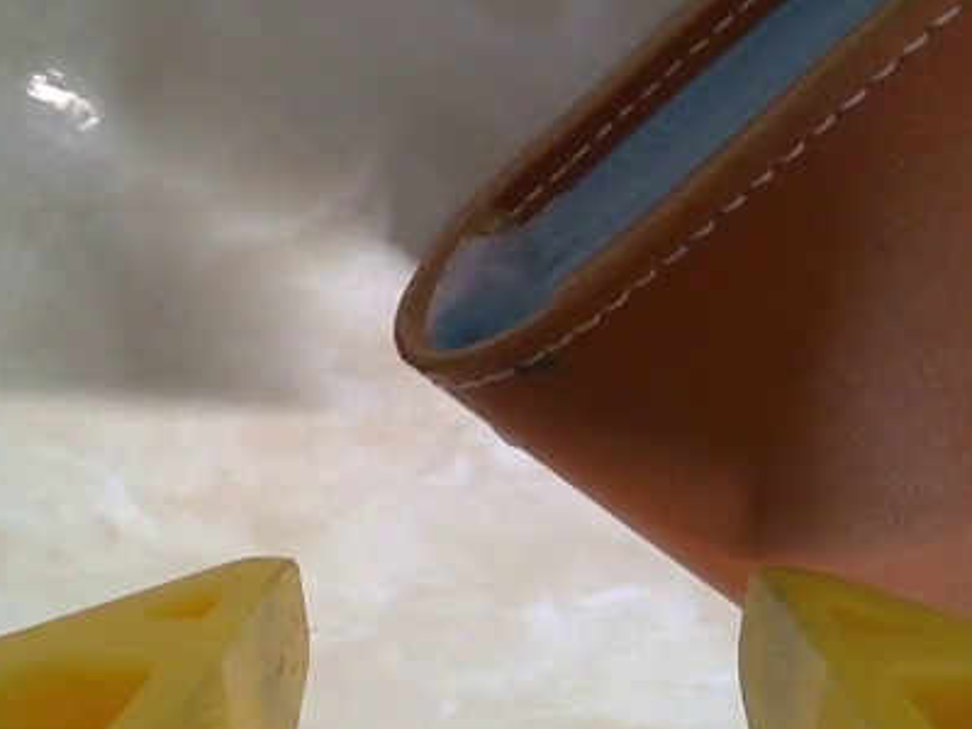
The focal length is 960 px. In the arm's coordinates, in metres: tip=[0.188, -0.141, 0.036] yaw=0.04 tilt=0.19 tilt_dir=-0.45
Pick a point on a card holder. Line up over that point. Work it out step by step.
Card holder: pixel (900, 301)
Where the gripper would land: (487, 428)
Offset right in the picture ≈ 0.033 m
Offset up in the picture ≈ 0.031 m
Picture right, in the arm's axes = (cos(yaw), sin(yaw)) = (cos(0.04), sin(0.04)) = (0.999, 0.040)
Picture up, in the arm's axes = (-sin(yaw), cos(yaw)) = (-0.040, 0.999)
Move = offset right × picture right + offset up × picture up = 0.033 × (0.999, 0.040) + 0.031 × (-0.040, 0.999) = (0.032, 0.032) m
New position = tip + move = (0.188, -0.141) + (0.032, 0.032) = (0.220, -0.109) m
Distance to move = √(0.032² + 0.032²) = 0.045 m
Lined up already (within 0.02 m)? 0.045 ≥ 0.02, so no
